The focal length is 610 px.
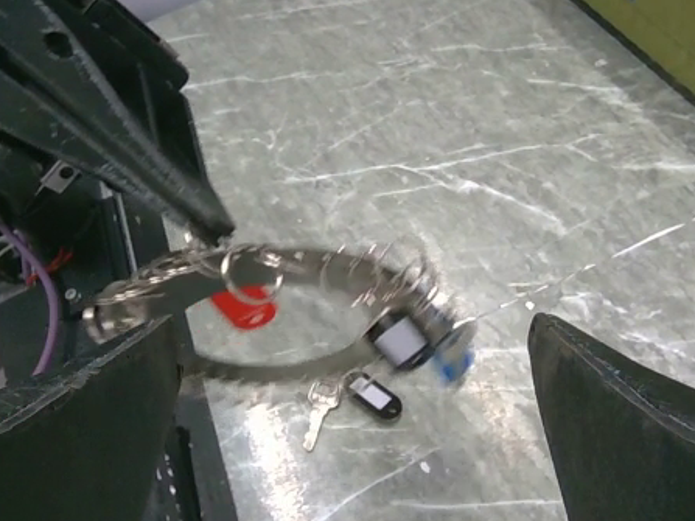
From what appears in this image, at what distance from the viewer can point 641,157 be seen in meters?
0.499

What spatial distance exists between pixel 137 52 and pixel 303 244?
0.295 m

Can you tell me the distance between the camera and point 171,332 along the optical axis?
0.147 m

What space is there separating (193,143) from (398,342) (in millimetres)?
112

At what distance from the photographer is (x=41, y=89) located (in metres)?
0.206

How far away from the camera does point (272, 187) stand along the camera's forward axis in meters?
0.564

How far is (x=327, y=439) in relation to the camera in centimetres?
44.3

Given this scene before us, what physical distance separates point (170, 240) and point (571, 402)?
490 mm

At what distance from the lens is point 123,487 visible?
0.390ft

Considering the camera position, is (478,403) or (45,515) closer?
(45,515)

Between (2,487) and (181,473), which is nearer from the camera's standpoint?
(2,487)

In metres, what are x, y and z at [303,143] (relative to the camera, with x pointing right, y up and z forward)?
(-0.041, 0.111, 0.582)

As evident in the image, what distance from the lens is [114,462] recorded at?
4.52 inches

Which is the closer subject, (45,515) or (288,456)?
(45,515)

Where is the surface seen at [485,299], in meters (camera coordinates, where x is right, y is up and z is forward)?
(0.107, -0.030, 0.468)

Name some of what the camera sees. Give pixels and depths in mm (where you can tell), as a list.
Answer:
- pale silvery key (316, 416): 452 mm
- keyring (300, 263)
- black tag (375, 397): 444 mm

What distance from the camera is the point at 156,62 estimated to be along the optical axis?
25.0cm

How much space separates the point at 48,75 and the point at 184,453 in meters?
0.332
